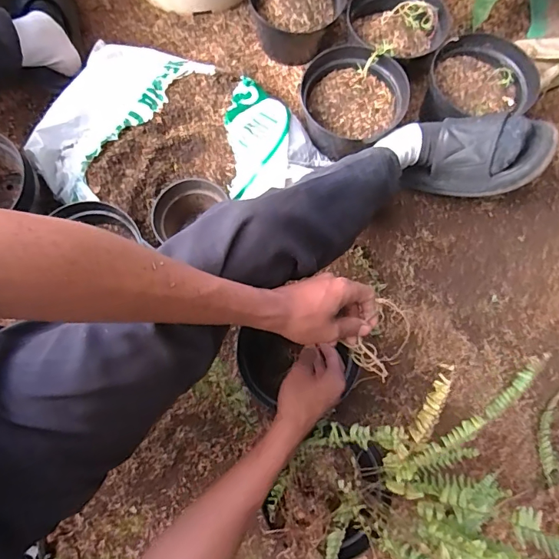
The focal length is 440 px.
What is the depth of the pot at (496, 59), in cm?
78.7
